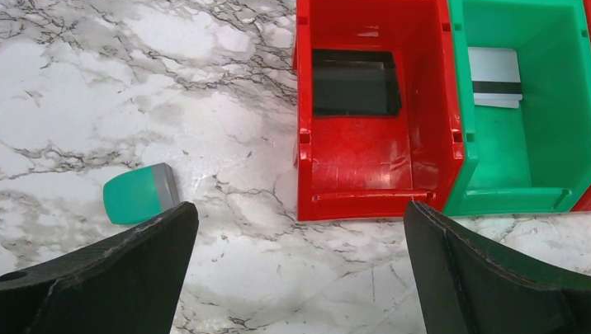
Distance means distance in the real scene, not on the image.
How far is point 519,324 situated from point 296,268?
0.829ft

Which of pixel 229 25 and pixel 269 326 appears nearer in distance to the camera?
pixel 269 326

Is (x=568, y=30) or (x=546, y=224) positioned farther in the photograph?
(x=546, y=224)

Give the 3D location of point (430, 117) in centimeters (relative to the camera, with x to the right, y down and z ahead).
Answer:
(11.1, -4.1, 28.7)

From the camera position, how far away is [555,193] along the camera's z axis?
284 millimetres

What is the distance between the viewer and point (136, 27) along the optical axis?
33.5 cm

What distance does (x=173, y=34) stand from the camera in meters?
0.336

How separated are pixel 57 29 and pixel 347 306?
1.164 ft

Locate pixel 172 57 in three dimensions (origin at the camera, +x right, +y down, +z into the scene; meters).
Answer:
(-0.111, -0.100, 0.333)

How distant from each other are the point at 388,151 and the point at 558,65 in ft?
0.545

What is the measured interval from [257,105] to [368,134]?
0.106 meters

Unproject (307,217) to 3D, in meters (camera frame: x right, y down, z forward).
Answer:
(0.010, 0.040, 0.282)

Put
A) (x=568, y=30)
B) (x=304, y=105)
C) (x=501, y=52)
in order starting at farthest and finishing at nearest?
(x=501, y=52) → (x=568, y=30) → (x=304, y=105)

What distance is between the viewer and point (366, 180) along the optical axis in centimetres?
32.3

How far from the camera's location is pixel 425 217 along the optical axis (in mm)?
122

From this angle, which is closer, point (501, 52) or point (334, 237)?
point (334, 237)

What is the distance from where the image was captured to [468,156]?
0.820 ft

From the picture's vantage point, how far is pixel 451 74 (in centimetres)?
26.1

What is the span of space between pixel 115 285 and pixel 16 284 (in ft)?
0.083

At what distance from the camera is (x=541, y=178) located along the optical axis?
314 mm

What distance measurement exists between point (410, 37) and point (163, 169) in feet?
0.794

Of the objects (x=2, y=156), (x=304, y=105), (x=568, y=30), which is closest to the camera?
(x=304, y=105)

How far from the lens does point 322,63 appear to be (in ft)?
1.097
